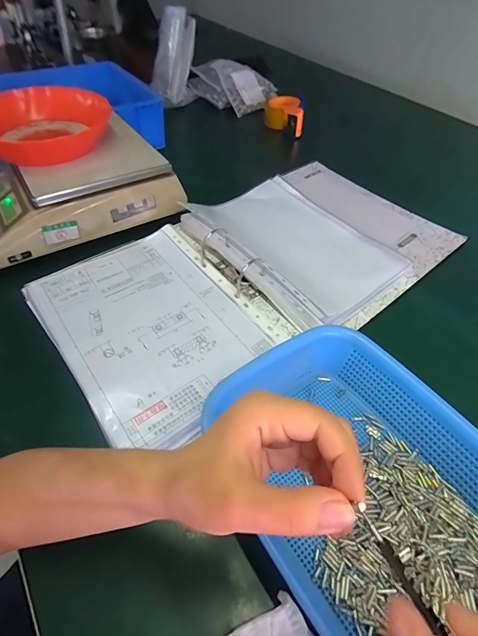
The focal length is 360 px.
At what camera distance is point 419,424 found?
1.268 ft

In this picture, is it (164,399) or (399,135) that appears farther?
(399,135)

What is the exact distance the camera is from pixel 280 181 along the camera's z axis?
0.68m

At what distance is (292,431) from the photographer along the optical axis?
0.19 m

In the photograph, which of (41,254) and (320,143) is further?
(320,143)

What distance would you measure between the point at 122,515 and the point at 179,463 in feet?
0.21

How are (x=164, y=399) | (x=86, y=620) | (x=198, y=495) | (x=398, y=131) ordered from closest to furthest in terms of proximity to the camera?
(x=198, y=495) < (x=86, y=620) < (x=164, y=399) < (x=398, y=131)

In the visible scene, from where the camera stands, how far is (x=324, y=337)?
0.40m

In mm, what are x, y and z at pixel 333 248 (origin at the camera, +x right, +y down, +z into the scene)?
(151, -114, 577)

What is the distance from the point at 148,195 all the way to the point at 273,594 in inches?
19.98

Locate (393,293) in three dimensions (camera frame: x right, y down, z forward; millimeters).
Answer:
(228, -39, 539)

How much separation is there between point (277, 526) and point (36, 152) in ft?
1.74

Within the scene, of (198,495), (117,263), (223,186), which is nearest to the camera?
(198,495)

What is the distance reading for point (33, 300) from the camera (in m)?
0.47

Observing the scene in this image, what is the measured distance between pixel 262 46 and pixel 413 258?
92.0 centimetres

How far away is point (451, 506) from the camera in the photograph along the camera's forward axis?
0.36 meters

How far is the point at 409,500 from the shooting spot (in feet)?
1.18

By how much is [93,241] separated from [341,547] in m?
0.50

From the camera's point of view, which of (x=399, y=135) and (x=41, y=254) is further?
(x=399, y=135)

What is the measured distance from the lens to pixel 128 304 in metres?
0.48

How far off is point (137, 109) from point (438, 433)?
2.337 ft

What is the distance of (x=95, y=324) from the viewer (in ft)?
1.49

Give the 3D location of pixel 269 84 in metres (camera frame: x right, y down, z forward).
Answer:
(0.083, -0.636, 0.940)
